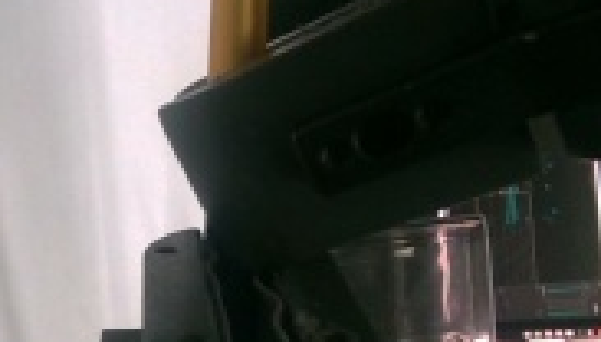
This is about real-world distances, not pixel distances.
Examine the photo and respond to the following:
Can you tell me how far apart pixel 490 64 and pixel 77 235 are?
0.124m

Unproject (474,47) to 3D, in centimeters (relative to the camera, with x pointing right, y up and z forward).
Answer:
(1.8, 1.3, 8.4)

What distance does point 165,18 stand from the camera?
276 mm

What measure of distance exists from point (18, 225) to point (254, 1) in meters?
0.079

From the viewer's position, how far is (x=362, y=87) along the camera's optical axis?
0.085 meters

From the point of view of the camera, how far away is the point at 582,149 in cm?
8.5

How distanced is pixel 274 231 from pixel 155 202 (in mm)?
179

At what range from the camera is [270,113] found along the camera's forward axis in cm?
8.8

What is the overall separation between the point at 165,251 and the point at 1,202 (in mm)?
56

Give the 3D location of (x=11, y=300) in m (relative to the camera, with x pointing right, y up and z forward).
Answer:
(-0.060, -0.027, 0.139)

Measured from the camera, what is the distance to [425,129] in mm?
79

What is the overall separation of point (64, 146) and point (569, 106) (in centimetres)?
12.3

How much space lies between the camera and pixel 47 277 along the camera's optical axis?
0.515ft

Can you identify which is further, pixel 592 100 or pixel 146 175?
pixel 146 175

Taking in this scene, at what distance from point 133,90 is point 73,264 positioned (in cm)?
7.7

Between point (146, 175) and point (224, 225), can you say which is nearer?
point (224, 225)

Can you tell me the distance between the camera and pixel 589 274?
5.571 feet

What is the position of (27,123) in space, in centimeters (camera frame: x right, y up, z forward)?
(-6.1, 1.1, 15.3)

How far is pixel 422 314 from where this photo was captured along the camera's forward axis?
0.761 feet

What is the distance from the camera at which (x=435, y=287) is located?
0.236m
